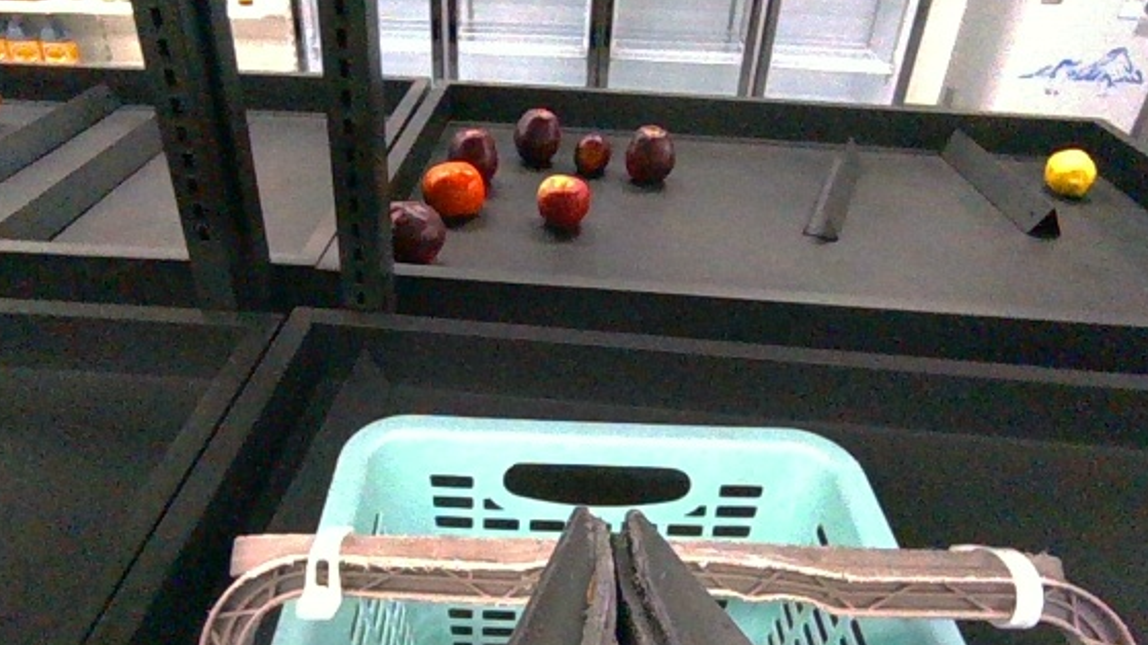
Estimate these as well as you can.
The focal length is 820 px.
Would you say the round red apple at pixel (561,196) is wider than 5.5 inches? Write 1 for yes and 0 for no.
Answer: 0
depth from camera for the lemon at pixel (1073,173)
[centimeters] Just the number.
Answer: 128.7
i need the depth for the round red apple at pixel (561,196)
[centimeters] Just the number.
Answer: 115.8
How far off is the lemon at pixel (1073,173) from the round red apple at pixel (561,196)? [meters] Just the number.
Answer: 0.829
